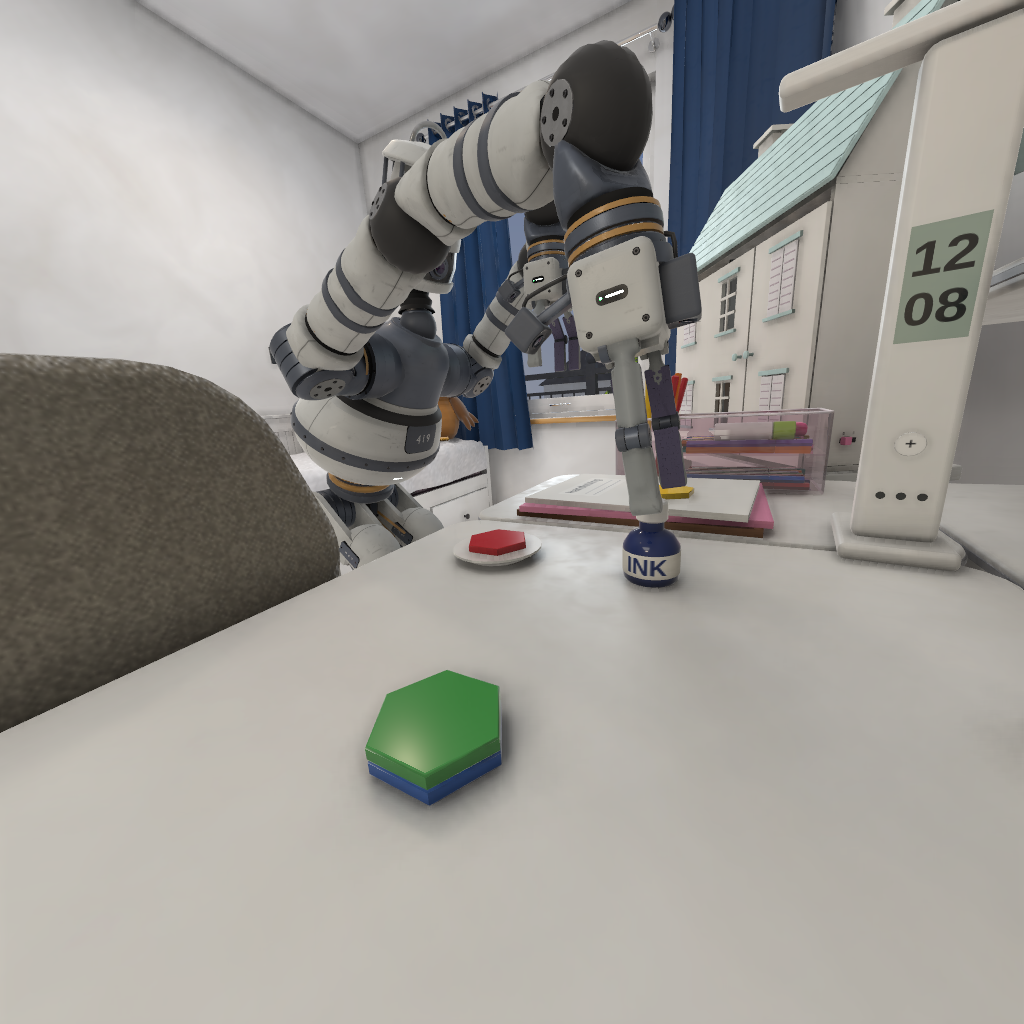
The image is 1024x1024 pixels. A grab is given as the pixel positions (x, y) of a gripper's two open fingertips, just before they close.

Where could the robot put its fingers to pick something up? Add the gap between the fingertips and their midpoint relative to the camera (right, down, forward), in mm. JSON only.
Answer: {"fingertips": [[341, 760], [528, 712]], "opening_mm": 79, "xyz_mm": [-31, 95, 173]}

